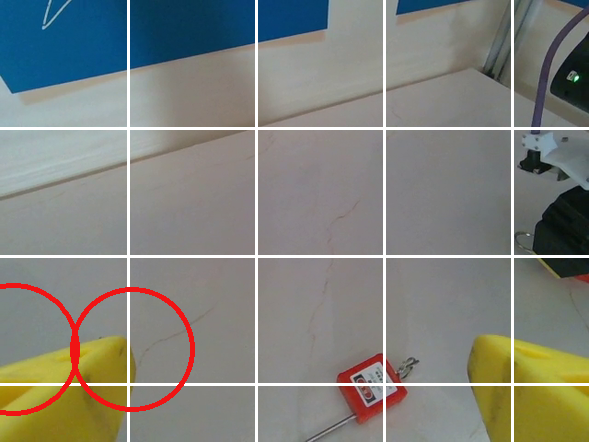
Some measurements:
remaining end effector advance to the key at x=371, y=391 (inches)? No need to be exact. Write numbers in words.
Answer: Five inches
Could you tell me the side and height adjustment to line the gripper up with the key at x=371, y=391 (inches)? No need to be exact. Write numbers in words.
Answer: Two inches to the right, then seven inches down
